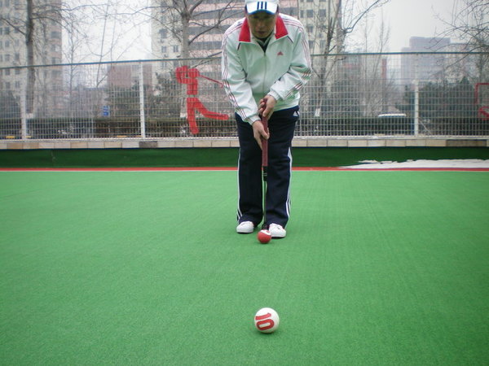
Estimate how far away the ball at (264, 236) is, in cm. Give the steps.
Edges: (264, 229), (264, 244)
Physical span: about 8.0 cm
Span in the image = 244 - 229 = 15 px
Focal length: about 540 px
Depth = focal length * physical span / span in the image = 540 * 8.0 / 15 = 288.0 cm
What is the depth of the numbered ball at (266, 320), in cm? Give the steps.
Edges: (266, 307), (266, 333)
Physical span: about 8.0 cm
Span in the image = 333 - 307 = 26 px
Depth = focal length * physical span / span in the image = 540 * 8.0 / 26 = 166.2 cm
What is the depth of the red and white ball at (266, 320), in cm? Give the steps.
Edges: (266, 307), (266, 333)
Physical span: about 8.0 cm
Span in the image = 333 - 307 = 26 px
Depth = focal length * physical span / span in the image = 540 * 8.0 / 26 = 166.2 cm
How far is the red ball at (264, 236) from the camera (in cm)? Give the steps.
Edges: (264, 229), (264, 244)
Physical span: about 8.0 cm
Span in the image = 244 - 229 = 15 px
Depth = focal length * physical span / span in the image = 540 * 8.0 / 15 = 288.0 cm
